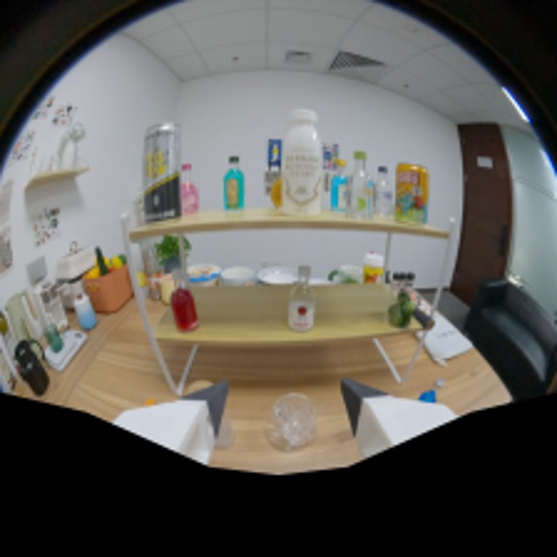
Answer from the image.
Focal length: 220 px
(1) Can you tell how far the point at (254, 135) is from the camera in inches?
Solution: 67.6 in, roughly.
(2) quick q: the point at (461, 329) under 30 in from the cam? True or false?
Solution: False.
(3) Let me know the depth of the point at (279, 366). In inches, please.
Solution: Approximately 18.3 in.
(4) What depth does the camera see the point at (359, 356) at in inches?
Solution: Looks like 19.1 in.
